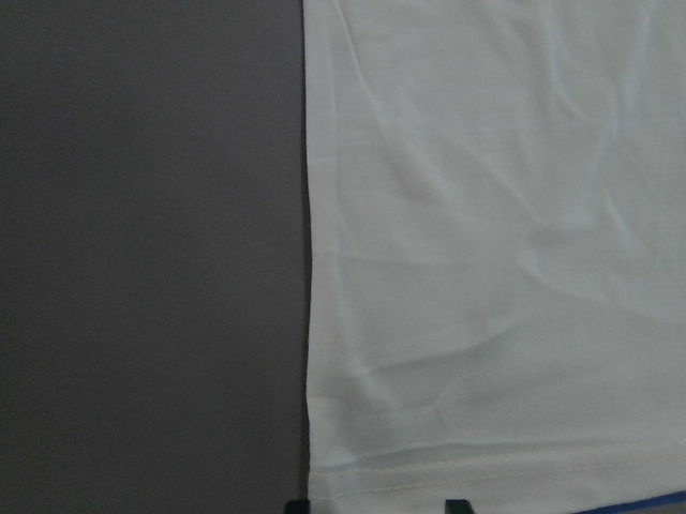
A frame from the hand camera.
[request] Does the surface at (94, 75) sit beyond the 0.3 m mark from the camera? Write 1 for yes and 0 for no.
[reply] 0
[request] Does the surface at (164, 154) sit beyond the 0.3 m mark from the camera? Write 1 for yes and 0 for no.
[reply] 0
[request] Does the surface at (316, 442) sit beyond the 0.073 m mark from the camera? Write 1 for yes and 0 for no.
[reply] 1
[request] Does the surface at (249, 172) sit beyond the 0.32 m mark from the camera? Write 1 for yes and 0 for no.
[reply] 0
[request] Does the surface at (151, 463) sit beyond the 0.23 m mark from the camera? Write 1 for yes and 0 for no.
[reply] 0
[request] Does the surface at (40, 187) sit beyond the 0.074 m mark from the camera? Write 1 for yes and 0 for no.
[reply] 1
